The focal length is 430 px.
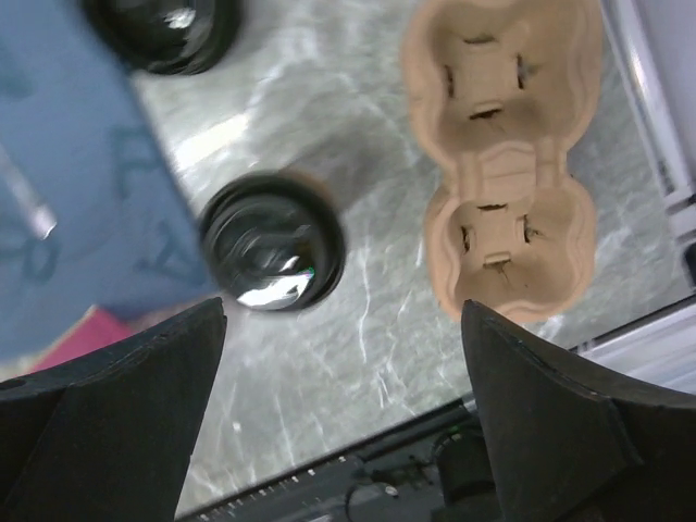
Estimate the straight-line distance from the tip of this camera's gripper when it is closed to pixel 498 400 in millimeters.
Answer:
61

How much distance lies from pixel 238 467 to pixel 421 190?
34.0cm

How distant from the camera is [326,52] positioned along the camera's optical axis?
0.296 meters

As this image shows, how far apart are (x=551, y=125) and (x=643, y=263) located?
0.172 m

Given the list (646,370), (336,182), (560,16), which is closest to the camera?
(560,16)

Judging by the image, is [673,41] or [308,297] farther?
[673,41]

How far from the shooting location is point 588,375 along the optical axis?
0.082m

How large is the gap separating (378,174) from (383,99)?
0.054m

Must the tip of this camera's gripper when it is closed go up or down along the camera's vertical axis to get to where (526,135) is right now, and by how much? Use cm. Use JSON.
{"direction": "up", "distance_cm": 9.3}

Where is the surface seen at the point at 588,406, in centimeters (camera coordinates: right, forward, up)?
(3.7, 6.7, -2.3)

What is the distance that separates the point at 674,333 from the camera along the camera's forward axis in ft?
1.218

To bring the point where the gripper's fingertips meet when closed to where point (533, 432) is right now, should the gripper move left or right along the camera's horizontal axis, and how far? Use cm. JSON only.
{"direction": "right", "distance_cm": 4.2}

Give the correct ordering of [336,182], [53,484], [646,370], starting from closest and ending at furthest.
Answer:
[53,484] < [336,182] < [646,370]

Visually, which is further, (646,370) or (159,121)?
(646,370)

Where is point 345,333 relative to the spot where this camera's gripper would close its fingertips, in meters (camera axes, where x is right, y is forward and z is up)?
(-0.004, 0.230, -0.048)

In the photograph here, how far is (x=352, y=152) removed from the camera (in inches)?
12.65

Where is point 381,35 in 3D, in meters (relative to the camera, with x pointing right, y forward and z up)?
(0.017, 0.292, 0.154)

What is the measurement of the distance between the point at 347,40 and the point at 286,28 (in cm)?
4.2

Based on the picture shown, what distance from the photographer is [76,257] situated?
0.353 m

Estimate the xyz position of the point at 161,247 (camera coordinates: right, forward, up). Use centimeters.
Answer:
(-16.0, 34.9, 0.9)

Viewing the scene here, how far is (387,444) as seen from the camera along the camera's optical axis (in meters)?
0.425

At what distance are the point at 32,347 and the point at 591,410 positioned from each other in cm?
46.8

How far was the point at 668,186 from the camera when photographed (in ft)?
1.129

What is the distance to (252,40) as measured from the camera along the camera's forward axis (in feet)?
0.965

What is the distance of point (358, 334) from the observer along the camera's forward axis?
38.0cm

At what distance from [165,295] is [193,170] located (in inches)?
4.45
